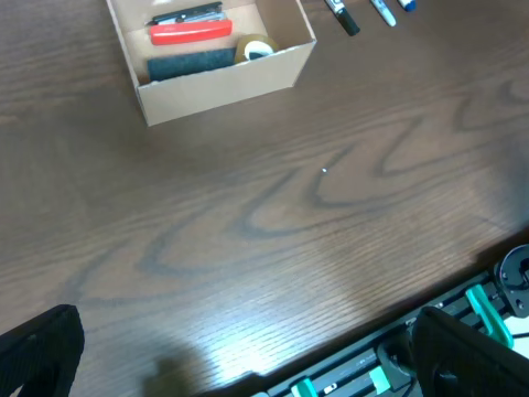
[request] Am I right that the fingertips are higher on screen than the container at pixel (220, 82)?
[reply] no
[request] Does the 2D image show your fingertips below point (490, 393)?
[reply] no
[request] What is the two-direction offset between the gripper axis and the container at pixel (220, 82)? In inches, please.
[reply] 1.0 to the left; 0.7 up
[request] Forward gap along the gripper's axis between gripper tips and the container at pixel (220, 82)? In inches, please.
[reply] 12.7
